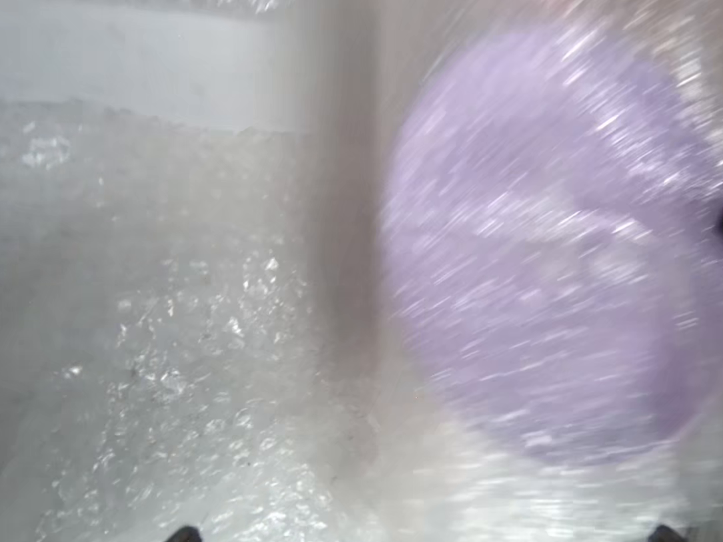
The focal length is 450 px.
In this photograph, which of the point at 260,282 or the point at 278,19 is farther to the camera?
the point at 278,19

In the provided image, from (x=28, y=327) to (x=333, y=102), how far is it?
0.168 meters

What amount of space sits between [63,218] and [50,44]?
0.191 feet

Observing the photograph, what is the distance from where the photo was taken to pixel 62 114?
0.554 feet

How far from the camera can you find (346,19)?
0.278 metres

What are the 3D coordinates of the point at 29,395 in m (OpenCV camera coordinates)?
(-0.095, 0.034, 0.144)

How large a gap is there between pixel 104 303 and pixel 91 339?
0.011 meters

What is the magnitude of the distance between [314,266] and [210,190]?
0.053m

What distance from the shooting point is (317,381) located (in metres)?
0.203

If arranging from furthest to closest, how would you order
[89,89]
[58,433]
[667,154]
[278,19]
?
[278,19], [667,154], [89,89], [58,433]

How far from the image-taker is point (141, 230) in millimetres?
175

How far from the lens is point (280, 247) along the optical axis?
20.9 cm

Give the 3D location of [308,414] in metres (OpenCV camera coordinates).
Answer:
(-0.021, 0.059, 0.197)

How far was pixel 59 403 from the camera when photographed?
0.148 m

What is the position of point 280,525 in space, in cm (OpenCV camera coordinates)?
(-3.0, 9.4, 17.7)

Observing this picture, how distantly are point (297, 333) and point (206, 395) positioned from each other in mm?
45

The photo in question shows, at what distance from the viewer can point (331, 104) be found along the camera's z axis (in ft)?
0.820

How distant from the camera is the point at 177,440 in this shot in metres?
0.164

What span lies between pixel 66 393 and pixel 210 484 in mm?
54

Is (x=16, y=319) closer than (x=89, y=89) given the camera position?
Yes

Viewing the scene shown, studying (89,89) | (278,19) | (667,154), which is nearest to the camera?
(89,89)

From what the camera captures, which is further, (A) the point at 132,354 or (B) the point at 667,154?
(B) the point at 667,154

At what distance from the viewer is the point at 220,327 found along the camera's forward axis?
0.601ft
